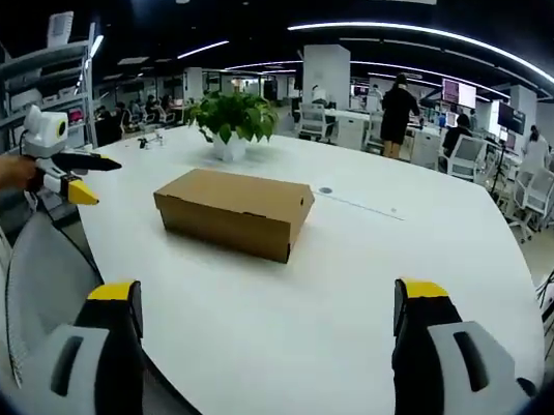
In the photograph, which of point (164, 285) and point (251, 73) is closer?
point (164, 285)

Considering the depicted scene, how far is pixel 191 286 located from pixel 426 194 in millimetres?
759

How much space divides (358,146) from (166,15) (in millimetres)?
4121

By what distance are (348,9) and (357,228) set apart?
4.111 m

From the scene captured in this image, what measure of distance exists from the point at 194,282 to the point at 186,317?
2.84 inches

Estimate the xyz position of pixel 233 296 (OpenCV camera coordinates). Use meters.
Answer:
(-0.065, 0.139, 0.313)

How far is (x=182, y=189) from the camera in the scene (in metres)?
0.423

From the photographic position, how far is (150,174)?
74.7 cm

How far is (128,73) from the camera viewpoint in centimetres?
447.8

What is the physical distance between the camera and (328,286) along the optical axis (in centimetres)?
33.6

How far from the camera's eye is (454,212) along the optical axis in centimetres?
52.7

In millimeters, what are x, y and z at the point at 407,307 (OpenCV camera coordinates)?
(53, 42, 70)

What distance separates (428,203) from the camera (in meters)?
0.582

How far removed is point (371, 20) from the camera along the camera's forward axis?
2.581 metres

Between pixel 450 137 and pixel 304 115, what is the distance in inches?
94.04

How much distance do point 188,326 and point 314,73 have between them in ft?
20.213

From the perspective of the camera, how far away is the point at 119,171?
77.8 centimetres

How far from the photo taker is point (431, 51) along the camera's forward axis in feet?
10.688

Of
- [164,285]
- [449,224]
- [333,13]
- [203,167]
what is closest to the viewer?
[164,285]

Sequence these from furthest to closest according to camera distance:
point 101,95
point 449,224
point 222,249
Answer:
point 101,95 → point 449,224 → point 222,249

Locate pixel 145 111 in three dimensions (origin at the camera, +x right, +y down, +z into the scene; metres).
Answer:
(-3.854, -2.757, 5.090)

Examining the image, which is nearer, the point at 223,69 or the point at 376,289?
the point at 376,289

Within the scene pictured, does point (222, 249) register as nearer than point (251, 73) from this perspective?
Yes
